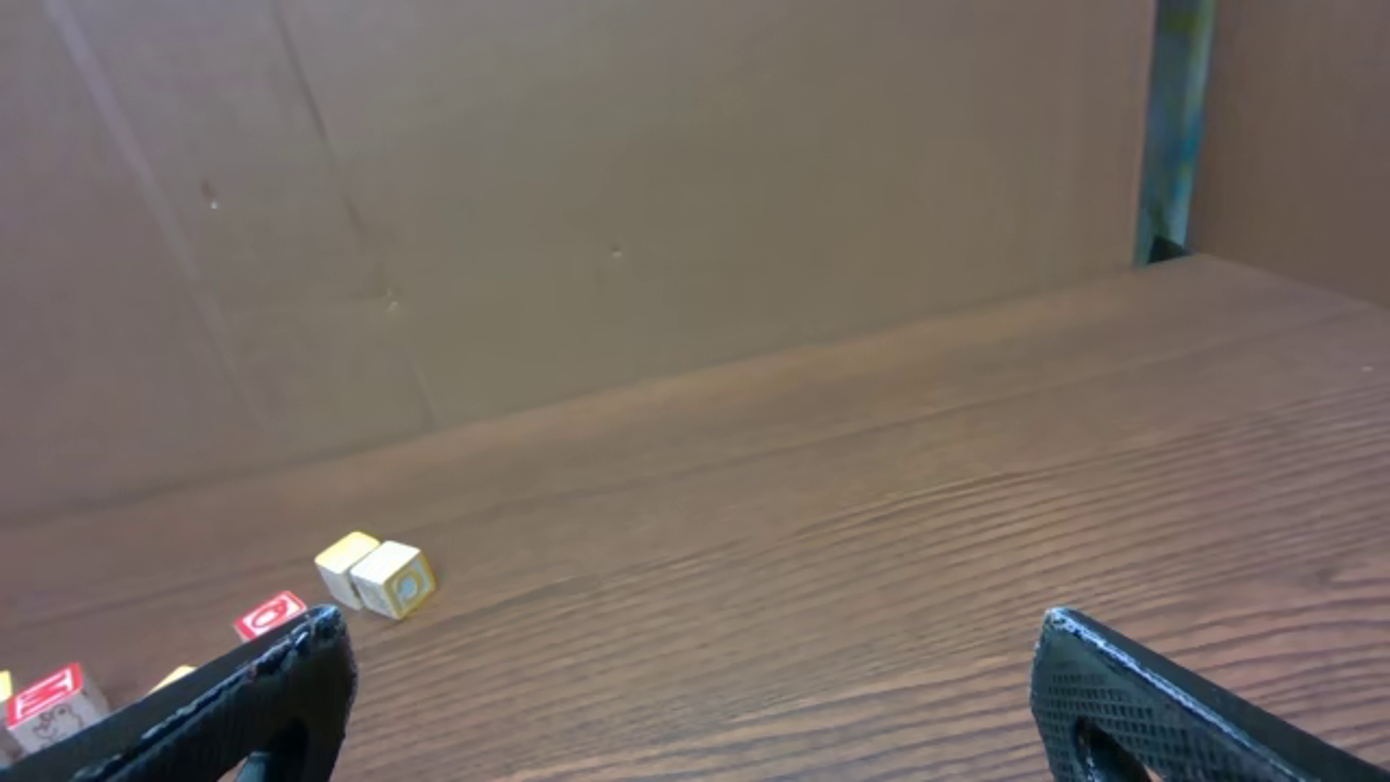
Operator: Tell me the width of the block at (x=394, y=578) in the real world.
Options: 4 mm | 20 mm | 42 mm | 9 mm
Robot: 42 mm
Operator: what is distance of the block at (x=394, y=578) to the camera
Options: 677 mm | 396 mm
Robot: 396 mm
